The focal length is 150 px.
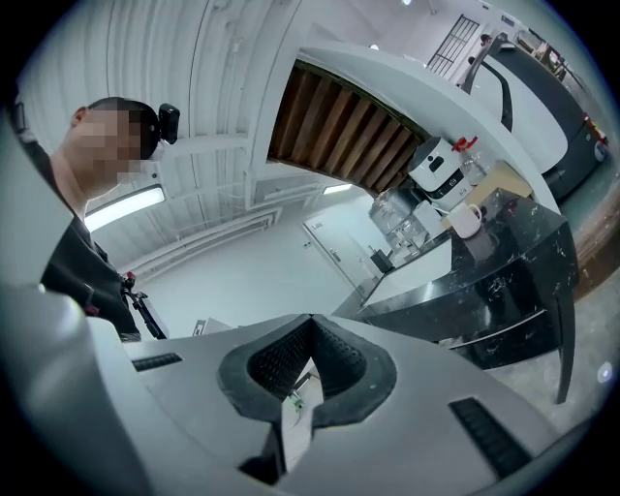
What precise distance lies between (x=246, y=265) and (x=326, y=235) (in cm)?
186.6

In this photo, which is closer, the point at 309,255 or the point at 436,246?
the point at 436,246

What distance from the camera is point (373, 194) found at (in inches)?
102.46

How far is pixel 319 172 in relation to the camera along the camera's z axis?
6.832 ft

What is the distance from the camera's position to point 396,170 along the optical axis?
2.175 m

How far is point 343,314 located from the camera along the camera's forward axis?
2.293 feet

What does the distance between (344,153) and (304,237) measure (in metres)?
1.828

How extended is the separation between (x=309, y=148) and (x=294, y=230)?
1.716m

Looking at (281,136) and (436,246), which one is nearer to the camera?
(436,246)

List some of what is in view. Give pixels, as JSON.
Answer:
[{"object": "distant counter", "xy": [484, 281]}, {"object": "cup", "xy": [466, 221]}]

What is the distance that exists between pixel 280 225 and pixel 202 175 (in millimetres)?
1820

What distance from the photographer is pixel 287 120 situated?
1.454m

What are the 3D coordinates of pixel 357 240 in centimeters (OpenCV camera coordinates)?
(120.4, -7.2, 362.4)

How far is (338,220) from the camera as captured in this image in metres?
3.792

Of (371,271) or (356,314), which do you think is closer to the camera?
(356,314)

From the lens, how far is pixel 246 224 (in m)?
2.434

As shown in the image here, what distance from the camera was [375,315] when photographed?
1.440ft

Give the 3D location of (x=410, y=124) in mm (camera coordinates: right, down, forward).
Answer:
(1494, -1791, 1569)
